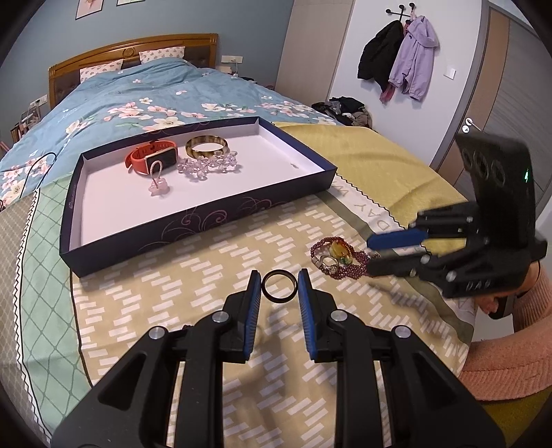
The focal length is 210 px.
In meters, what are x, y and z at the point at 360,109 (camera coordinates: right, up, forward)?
(0.686, 0.948, 1.511)

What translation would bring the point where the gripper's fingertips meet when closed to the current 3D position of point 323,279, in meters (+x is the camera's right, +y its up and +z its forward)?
(0.037, -0.013, 0.039)

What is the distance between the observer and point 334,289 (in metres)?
0.163

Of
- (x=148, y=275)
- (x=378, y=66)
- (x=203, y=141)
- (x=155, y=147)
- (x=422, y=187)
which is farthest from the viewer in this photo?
(x=378, y=66)

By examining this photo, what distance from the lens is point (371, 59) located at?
117.6cm

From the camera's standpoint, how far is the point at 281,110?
0.803 meters

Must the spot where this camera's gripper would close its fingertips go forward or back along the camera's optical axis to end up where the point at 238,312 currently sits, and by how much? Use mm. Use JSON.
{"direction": "back", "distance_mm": 47}

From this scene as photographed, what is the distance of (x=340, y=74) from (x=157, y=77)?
161.0 cm

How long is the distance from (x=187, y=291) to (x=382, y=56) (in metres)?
1.808

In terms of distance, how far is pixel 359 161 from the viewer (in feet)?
1.157

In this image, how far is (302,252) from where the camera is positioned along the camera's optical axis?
18.6 centimetres

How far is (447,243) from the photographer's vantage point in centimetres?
23.4

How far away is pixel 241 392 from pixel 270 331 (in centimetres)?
4.8

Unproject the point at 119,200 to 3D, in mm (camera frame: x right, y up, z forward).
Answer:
(-171, 23, 182)

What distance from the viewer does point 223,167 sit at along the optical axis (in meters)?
0.253

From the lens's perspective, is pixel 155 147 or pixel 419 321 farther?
pixel 155 147

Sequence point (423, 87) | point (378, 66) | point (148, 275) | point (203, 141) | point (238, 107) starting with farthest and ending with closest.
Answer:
1. point (378, 66)
2. point (423, 87)
3. point (238, 107)
4. point (203, 141)
5. point (148, 275)

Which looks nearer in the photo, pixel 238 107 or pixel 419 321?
pixel 419 321

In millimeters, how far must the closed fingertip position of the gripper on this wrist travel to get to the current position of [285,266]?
42

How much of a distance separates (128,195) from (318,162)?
0.236m

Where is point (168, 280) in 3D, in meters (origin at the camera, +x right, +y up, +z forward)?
(-0.083, -0.044, 0.141)

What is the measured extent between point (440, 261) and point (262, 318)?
0.428 ft

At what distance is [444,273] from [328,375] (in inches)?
4.07

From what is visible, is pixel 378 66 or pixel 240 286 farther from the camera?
pixel 378 66

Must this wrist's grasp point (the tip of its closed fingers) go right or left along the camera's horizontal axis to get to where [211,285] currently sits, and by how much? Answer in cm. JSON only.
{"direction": "left", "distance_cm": 4.9}

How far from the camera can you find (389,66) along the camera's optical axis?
43.00 inches

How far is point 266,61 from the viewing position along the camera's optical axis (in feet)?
6.713
